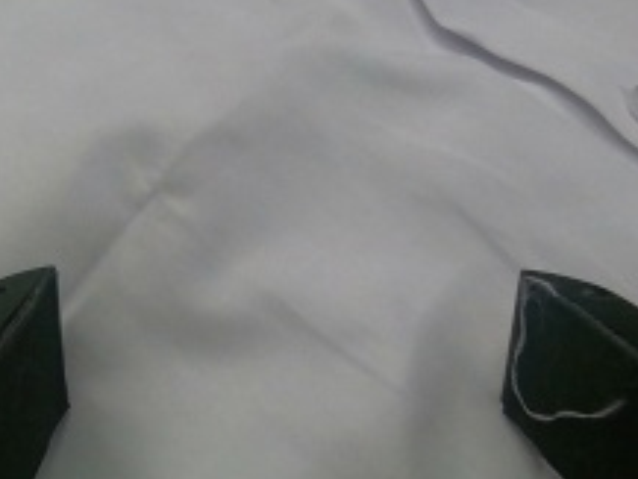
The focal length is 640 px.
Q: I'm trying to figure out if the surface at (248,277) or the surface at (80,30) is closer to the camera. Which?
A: the surface at (248,277)
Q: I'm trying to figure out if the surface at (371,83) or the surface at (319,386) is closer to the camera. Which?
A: the surface at (319,386)
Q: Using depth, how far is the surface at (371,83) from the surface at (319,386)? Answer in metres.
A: 0.066 metres
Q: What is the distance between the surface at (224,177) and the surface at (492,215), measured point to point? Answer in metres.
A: 0.047 metres
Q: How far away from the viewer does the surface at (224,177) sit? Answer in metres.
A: 0.114 metres
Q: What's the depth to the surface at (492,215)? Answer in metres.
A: 0.114 metres
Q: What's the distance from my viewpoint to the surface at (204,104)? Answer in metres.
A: 0.121 metres
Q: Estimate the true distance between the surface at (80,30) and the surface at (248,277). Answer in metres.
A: 0.077 metres
